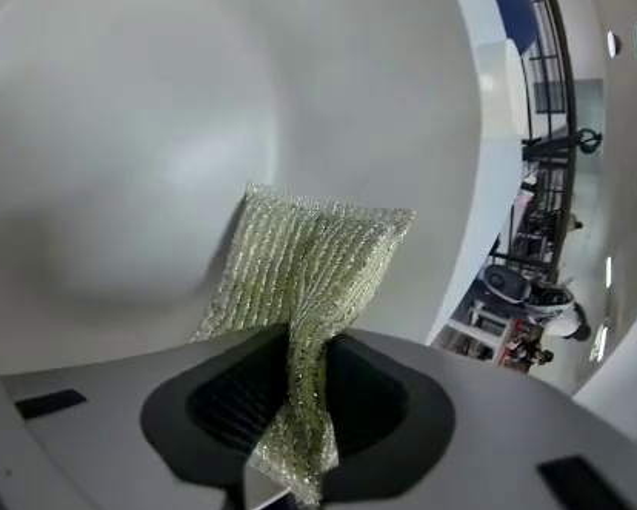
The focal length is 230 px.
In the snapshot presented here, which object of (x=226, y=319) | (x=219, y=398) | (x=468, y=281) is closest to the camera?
(x=219, y=398)

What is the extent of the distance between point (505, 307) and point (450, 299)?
201.6 centimetres

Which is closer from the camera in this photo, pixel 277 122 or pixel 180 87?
pixel 180 87

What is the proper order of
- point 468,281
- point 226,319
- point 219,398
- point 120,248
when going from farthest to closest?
point 468,281 > point 226,319 > point 120,248 > point 219,398

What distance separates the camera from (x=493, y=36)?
0.945 ft

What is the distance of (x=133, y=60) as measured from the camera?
0.063 meters

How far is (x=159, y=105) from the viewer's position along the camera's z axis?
0.256ft

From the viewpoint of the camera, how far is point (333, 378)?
10.0cm

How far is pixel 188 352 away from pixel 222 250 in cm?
6.0

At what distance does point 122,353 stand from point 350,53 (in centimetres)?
21.0

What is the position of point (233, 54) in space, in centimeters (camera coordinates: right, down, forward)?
(-4.3, -10.0, 8.6)

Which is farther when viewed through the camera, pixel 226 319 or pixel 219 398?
pixel 226 319

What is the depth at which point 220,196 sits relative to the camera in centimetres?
11.1

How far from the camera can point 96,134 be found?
67 millimetres

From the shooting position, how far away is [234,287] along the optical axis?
0.119 metres

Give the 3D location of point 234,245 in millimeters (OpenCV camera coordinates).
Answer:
(-46, -4, 122)

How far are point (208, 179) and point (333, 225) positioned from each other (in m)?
0.067

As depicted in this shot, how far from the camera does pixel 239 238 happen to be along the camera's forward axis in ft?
0.401

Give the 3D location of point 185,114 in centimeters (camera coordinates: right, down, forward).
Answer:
(-6.3, -6.4, 8.7)

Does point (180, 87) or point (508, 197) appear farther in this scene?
point (508, 197)

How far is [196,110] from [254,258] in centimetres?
8.0

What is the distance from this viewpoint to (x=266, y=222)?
0.119 metres
